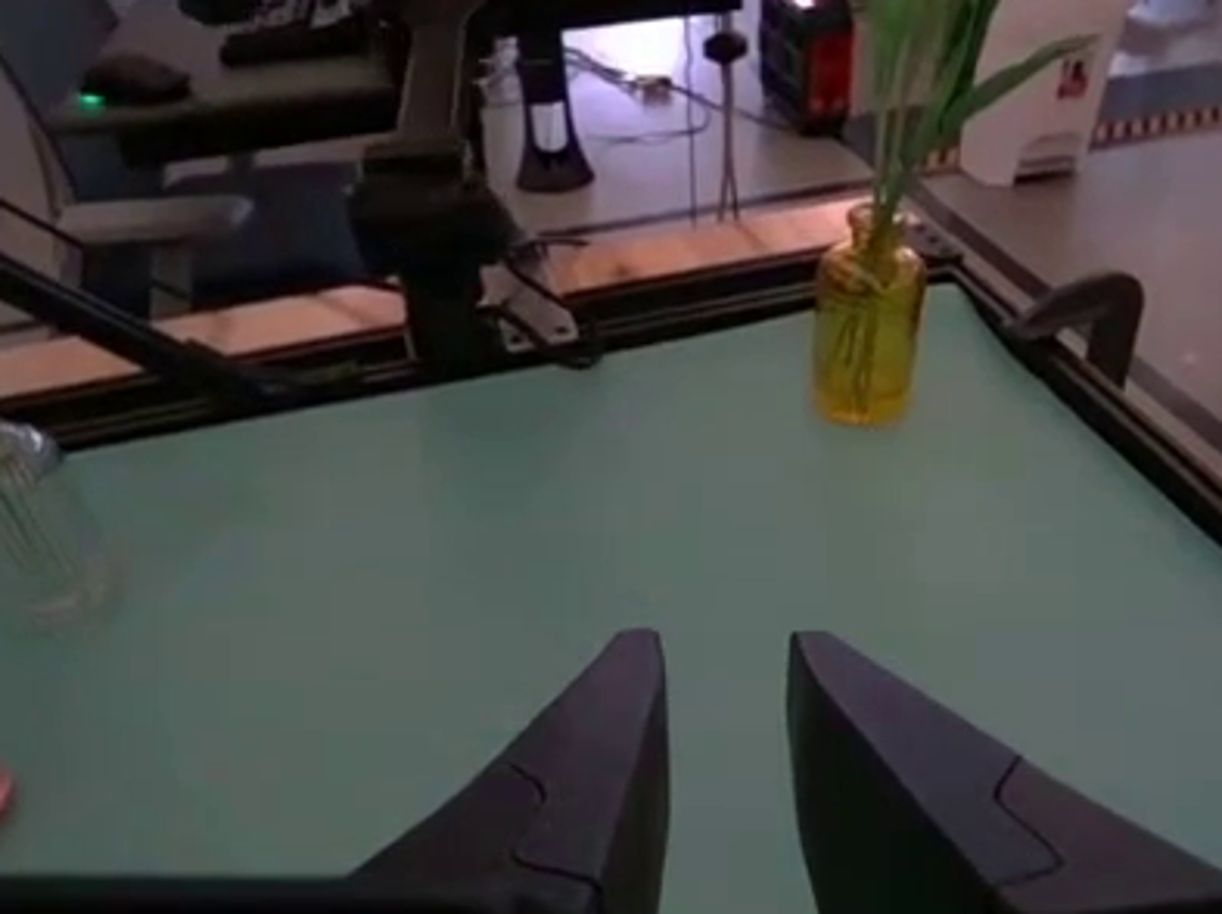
### How wide is the yellow vase seen at (872, 265) where the fingers would close on it? Answer in a sentence.
I'd say 0.06 m.

### I need the length of the yellow vase seen at (872, 265). Answer in a sentence.
I'd put the yellow vase seen at (872, 265) at 0.12 m.

### Which of the two, the yellow vase seen at (872, 265) or the white bin seen at (1024, 138), is further from the camera? Answer in a sentence.
The white bin is the more distant one.

